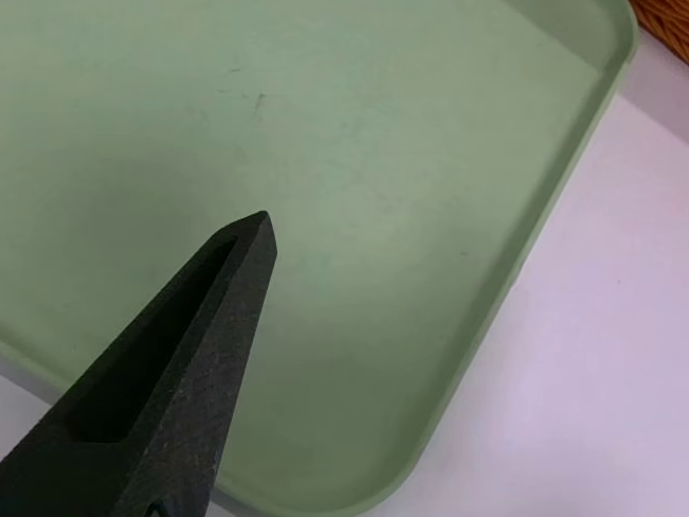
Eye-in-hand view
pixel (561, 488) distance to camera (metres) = 0.223
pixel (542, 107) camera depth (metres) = 0.278
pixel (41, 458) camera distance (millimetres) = 76
